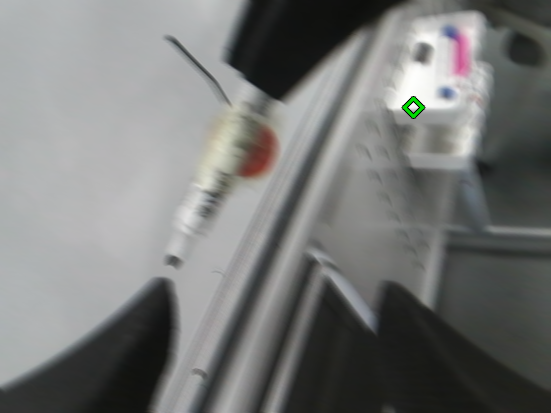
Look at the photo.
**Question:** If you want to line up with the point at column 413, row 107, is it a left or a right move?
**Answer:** right

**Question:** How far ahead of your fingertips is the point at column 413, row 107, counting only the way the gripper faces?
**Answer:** 0.403 metres

